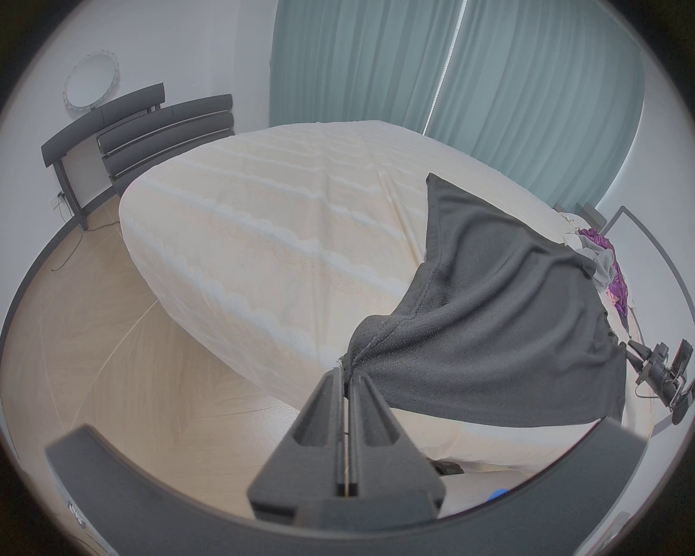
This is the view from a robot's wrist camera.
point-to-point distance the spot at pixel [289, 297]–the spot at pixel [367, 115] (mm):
1870
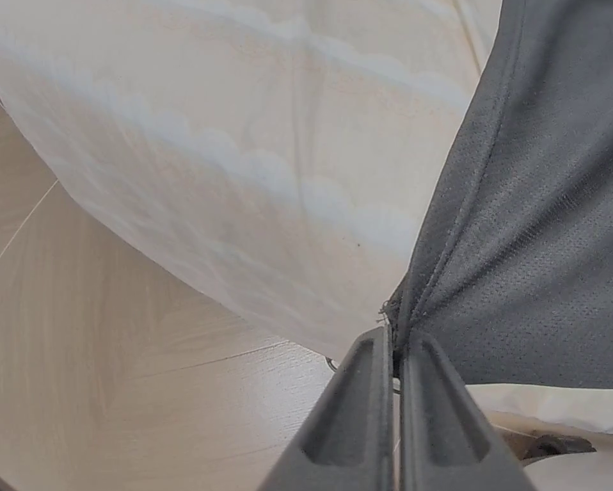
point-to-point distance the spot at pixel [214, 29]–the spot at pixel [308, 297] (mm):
162
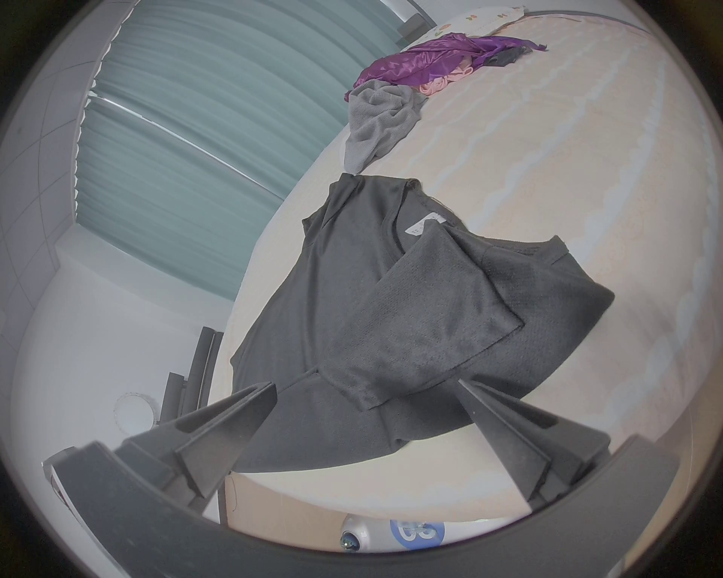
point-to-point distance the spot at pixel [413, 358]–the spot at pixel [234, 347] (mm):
663
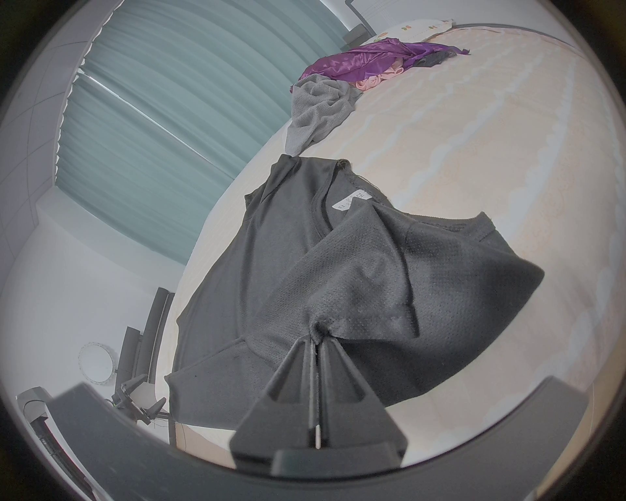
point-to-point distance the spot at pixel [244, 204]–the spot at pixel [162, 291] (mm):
2282
